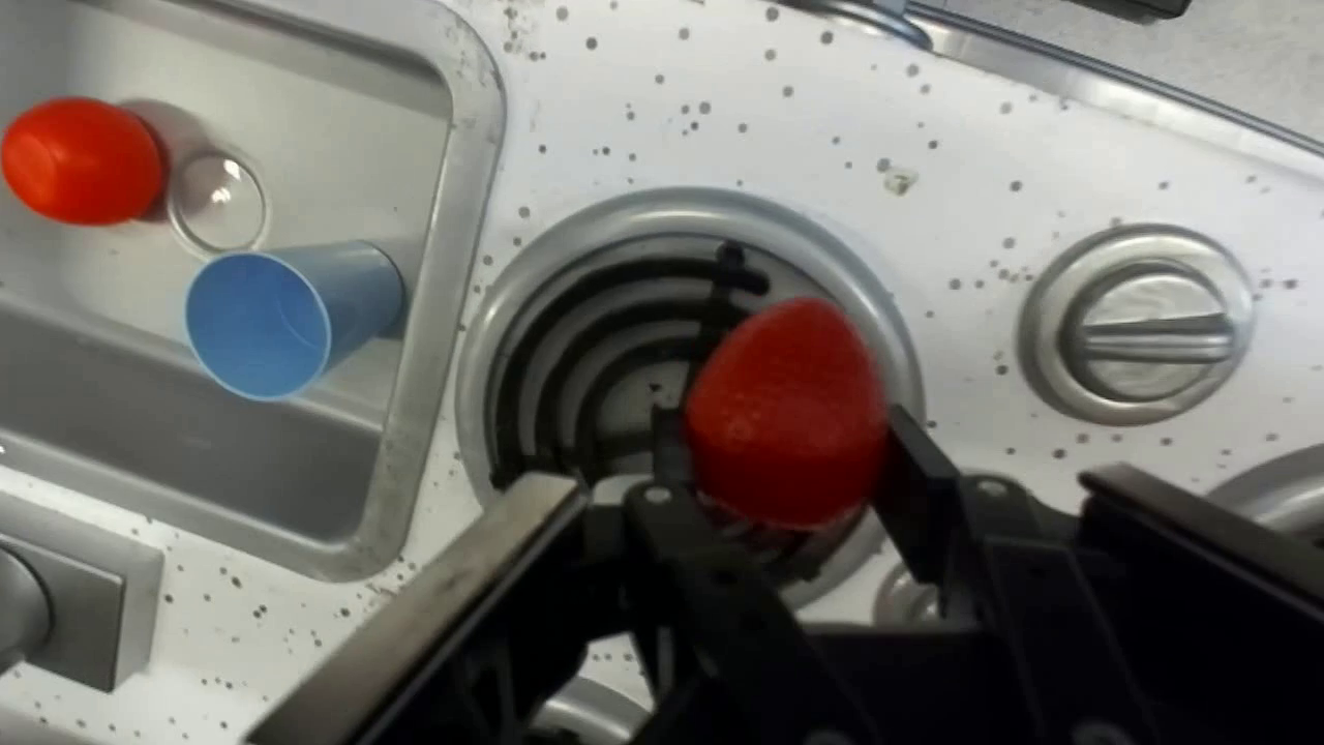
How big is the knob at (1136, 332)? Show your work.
True span ≈ 5.4 cm
Edge pixels: (1136, 226), (1136, 423)
Span in pixels = 423 − 226 = 197 px
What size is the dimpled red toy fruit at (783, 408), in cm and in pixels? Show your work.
True span ≈ 4.6 cm
Edge pixels: (761, 312), (811, 529)
Span in pixels = √((811 − 761)² + (529 − 312)²) = 223 px
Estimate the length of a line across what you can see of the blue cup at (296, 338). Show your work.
True span ≈ 4.5 cm
Edge pixels: (288, 249), (302, 390)
Span in pixels = √((302 − 288)² + (390 − 249)²) = 142 px
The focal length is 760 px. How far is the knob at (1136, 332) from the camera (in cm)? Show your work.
Depth = focal length × true span ÷ span in pixels = 760 × 5.4 ÷ 197 = 20.8 cm
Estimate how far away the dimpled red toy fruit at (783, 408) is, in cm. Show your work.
Depth = focal length × true span ÷ span in pixels = 760 × 4.6 ÷ 223 = 15.7 cm
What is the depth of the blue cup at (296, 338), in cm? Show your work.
Depth = focal length × true span ÷ span in pixels = 760 × 4.5 ÷ 142 = 24.1 cm
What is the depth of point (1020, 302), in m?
0.210
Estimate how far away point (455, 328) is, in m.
0.229
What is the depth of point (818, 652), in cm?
8.0
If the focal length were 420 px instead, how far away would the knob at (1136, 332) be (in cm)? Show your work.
Depth = focal length × true span ÷ span in pixels = 420 × 5.4 ÷ 197 = 11.5 cm
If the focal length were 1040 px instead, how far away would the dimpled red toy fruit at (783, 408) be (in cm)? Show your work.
Depth = focal length × true span ÷ span in pixels = 1040 × 4.6 ÷ 223 = 21.5 cm
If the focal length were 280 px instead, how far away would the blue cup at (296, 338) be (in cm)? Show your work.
Depth = focal length × true span ÷ span in pixels = 280 × 4.5 ÷ 142 = 8.9 cm
